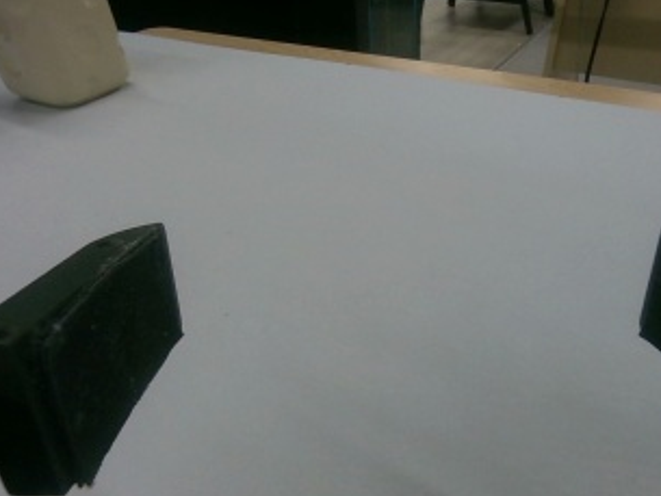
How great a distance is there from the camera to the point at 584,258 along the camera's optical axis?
0.691 feet

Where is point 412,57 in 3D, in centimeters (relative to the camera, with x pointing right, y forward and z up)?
(36.7, 206.3, 84.5)

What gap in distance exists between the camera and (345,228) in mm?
249

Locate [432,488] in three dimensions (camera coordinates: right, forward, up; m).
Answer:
(0.031, 0.139, -0.073)

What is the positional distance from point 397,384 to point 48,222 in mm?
220

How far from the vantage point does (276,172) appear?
0.992 ft

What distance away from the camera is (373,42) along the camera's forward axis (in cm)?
169.5

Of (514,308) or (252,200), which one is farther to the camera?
(252,200)

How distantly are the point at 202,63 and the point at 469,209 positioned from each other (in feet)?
1.162

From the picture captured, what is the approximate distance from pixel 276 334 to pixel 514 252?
118 millimetres

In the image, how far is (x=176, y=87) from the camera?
1.445 feet

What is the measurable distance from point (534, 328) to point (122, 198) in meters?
0.241

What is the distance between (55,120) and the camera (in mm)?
397

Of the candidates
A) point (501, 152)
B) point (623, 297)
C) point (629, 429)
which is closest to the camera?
point (629, 429)

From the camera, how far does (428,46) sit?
289.5cm

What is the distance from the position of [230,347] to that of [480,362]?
98 mm

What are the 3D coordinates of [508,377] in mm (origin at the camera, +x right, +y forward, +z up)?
(65, 166, -47)

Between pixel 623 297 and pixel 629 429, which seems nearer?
pixel 629 429

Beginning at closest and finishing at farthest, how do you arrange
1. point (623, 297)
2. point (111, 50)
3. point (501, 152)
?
point (623, 297) < point (501, 152) < point (111, 50)

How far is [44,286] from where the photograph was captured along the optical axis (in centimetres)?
7.0

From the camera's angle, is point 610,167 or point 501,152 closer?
point 610,167

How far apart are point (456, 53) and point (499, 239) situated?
112.91 inches

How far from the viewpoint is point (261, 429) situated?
16.2cm
